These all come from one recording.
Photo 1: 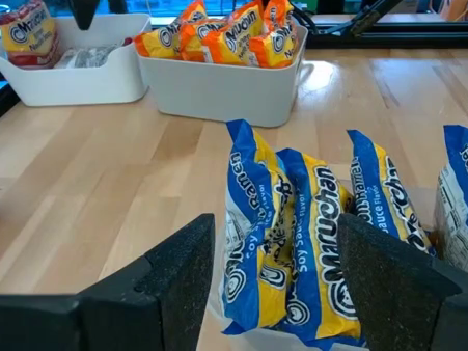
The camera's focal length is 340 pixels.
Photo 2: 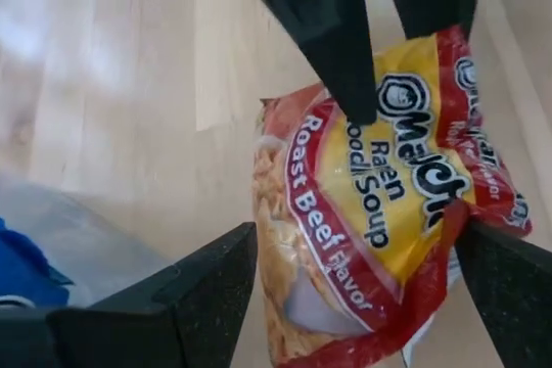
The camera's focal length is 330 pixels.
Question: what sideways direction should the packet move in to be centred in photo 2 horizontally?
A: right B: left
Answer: B

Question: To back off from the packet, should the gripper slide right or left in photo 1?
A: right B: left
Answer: B

